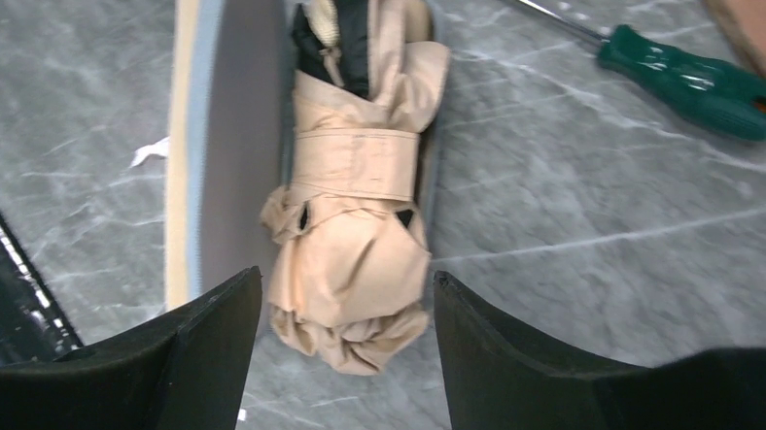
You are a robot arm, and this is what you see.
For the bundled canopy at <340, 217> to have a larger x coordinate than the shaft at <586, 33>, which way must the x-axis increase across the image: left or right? left
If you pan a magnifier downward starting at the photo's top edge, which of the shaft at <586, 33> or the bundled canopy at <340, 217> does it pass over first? the shaft
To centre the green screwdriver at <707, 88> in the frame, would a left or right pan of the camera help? right
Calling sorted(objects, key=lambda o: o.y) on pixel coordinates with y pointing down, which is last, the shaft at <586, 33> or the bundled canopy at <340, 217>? the bundled canopy
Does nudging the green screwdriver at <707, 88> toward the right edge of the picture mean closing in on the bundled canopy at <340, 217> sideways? no
